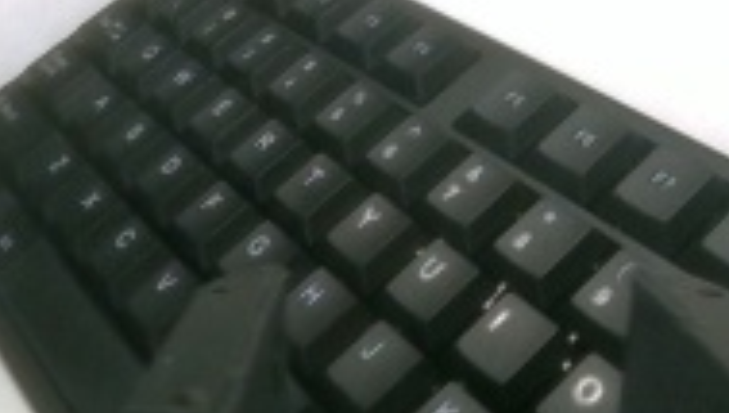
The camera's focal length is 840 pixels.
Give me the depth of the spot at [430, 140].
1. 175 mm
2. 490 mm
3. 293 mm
1
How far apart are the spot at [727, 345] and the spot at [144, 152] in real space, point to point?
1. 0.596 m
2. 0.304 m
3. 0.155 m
3
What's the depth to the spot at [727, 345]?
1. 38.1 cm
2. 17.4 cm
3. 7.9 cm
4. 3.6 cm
3
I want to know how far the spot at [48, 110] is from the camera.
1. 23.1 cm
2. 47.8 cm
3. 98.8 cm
1
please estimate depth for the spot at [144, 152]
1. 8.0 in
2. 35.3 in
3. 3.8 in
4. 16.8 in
1
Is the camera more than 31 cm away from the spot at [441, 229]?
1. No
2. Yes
1
